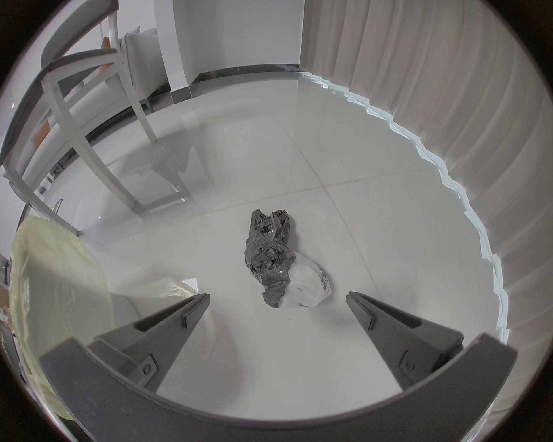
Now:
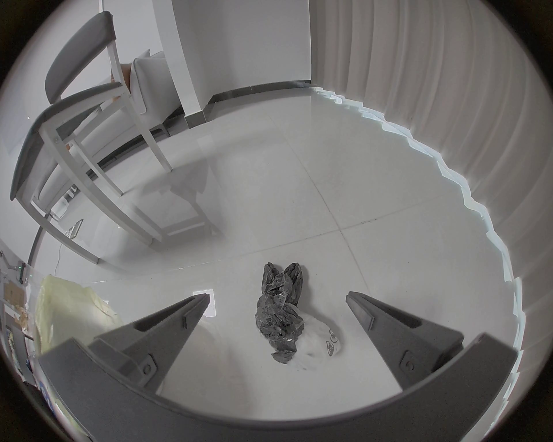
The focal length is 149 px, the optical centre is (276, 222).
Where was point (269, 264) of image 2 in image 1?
[257, 211]
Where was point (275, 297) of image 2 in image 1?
[264, 234]
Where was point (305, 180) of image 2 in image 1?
[290, 146]
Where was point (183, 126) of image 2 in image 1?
[168, 102]
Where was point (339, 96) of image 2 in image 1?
[326, 81]
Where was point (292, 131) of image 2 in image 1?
[278, 107]
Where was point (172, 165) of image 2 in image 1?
[157, 135]
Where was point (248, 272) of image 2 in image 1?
[236, 222]
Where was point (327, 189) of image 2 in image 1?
[310, 154]
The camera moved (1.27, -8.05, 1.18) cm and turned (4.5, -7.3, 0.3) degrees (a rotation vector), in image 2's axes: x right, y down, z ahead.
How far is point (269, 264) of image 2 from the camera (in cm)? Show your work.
In image 1: (257, 211)
Lens distortion: small
Without the rotation = (257, 211) rotated by (-4.5, 7.3, -0.3) degrees = (276, 223)
Parallax in y = 223 - 264 = -41 px
Pixels from centre = 223 - 222 = 1 px
Depth = (focal length * move down - pixels from centre * move ahead) / parallax = (149 * (-8.05) - 1 * 1.18) / (-41) = (-1199.45 - 1.18) / (-41) = -1200.63 / (-41) = 29.3 cm
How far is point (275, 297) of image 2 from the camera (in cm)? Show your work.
In image 1: (264, 234)
Lens distortion: too large to triangulate
Estimated depth: about 21.7 cm
